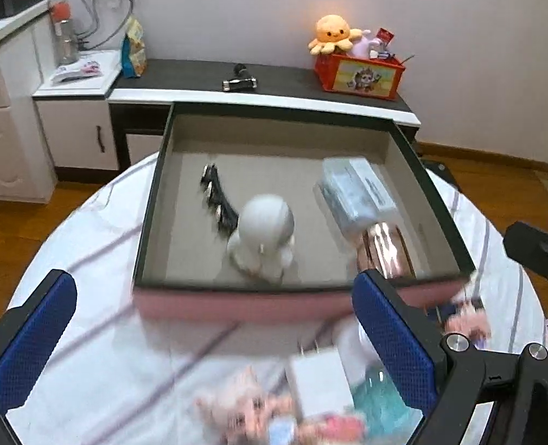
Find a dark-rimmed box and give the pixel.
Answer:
(160, 199)

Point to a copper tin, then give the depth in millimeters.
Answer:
[384, 249], 283 millimeters

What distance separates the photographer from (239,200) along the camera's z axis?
0.344m

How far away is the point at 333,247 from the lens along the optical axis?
324mm

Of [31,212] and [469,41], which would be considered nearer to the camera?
[31,212]

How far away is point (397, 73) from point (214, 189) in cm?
118.4

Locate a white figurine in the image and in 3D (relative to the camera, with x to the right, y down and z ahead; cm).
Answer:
(266,236), at (-0.6, 1.0, 24.6)

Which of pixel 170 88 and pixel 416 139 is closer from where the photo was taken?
pixel 170 88

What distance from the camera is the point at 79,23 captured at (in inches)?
40.96

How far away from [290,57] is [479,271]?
1.268 metres

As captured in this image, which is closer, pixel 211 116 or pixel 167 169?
pixel 167 169

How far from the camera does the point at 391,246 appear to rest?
11.18 inches

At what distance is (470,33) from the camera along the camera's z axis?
4.166 feet

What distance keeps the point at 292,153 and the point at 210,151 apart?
101 mm

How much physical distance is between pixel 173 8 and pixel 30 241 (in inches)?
43.10

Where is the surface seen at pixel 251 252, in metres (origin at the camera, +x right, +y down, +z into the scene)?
(-0.017, 0.023, 0.255)

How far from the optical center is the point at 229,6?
1.125 meters

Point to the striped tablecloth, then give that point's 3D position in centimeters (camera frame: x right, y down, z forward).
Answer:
(89, 253), at (-16.5, 3.2, 27.0)

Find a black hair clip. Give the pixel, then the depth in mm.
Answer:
(217, 195), 325 mm

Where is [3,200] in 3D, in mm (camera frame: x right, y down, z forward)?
(-1144, -57, 1087)

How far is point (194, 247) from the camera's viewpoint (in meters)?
0.296

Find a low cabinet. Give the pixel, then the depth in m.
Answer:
(273, 84), 1.209 m

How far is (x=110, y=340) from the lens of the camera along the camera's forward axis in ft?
0.738
